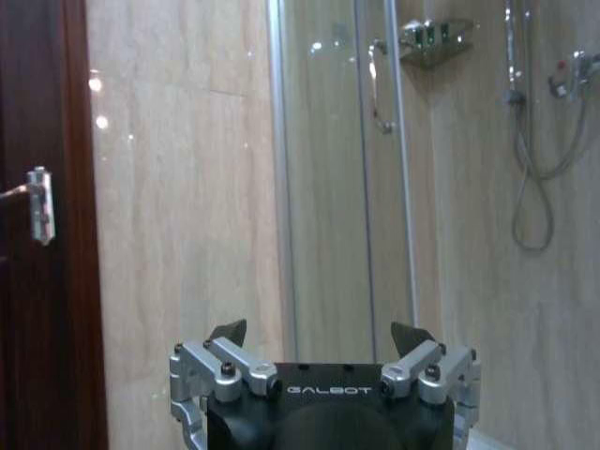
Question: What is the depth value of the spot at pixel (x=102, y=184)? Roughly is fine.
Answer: roughly 76 centimetres

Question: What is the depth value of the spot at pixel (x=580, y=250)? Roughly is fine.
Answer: roughly 101 centimetres

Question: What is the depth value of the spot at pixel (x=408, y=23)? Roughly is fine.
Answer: roughly 139 centimetres

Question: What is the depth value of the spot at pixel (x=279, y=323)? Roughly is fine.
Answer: roughly 100 centimetres

